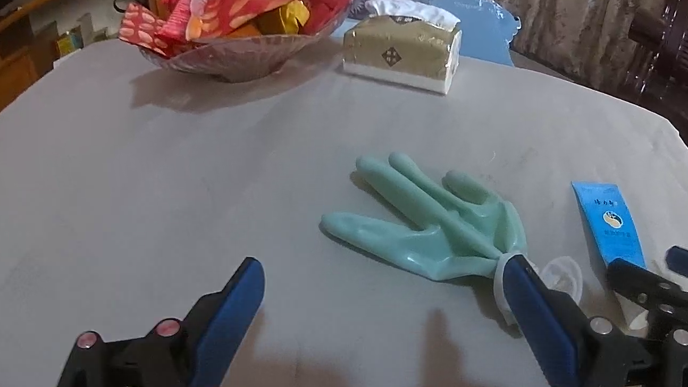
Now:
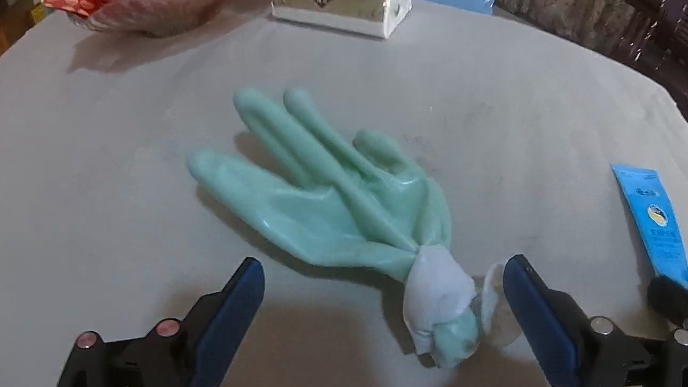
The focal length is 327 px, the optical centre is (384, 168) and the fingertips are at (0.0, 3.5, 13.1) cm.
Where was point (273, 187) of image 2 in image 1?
[399, 233]
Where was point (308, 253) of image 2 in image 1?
[431, 273]
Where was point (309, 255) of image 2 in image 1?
[432, 275]
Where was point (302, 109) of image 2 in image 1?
[408, 169]
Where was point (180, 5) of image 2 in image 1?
[268, 56]
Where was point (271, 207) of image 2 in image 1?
[401, 247]
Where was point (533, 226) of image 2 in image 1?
[579, 235]
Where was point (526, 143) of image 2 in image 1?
[565, 176]
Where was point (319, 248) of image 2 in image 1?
[438, 268]
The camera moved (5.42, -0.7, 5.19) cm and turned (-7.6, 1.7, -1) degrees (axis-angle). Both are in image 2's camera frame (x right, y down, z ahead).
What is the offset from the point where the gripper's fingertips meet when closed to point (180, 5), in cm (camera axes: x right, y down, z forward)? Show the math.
Match in image 1: (268, 56)
Lens distortion: too large to triangulate
Depth by eye ~ 21.8 cm
Right of the camera ~ -17.8 cm
Down from the camera ~ -14.2 cm
From the fingertips = (right, down, depth) - fingertips = (-17.8, -14.2, 21.8) - (0.0, 3.5, 13.1) = (-17.8, -17.7, 8.7) cm
Would closing now pinch that exact spot? no
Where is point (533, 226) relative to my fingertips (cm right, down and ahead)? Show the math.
Match in image 1: (579, 235)
Lens distortion: too large to triangulate
Depth by eye ~ 15.5 cm
Right of the camera ~ 7.8 cm
Down from the camera ~ 3.0 cm
From the fingertips = (right, down, depth) - fingertips = (7.8, 3.0, 15.5) - (0.0, 3.5, 13.1) = (7.8, -0.5, 2.4) cm
Would closing now pinch that exact spot? no
